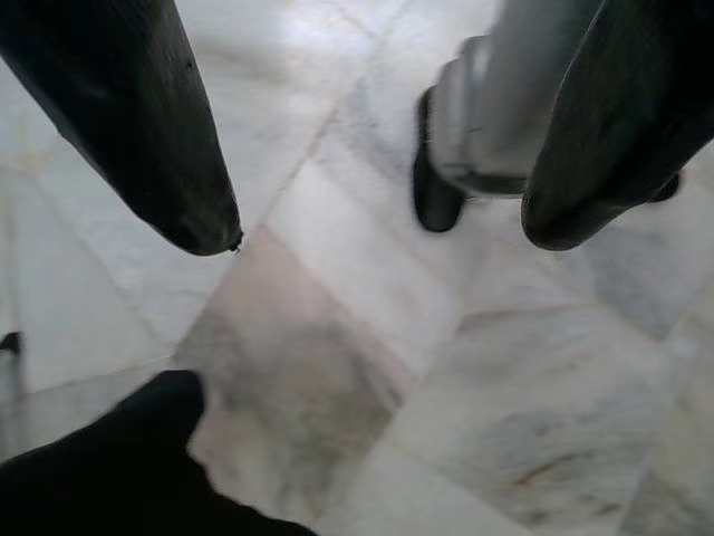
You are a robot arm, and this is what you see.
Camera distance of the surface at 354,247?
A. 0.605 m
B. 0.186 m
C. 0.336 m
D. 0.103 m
A. 0.605 m
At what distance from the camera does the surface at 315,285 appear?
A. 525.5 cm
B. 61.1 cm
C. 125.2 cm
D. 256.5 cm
B. 61.1 cm
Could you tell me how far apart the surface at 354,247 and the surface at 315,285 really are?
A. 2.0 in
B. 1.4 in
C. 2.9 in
C. 2.9 in
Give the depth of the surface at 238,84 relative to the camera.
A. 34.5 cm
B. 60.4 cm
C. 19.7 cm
B. 60.4 cm
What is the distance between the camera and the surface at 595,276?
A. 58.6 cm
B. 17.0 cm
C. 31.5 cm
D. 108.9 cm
A. 58.6 cm
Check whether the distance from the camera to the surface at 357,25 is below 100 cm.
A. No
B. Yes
B. Yes
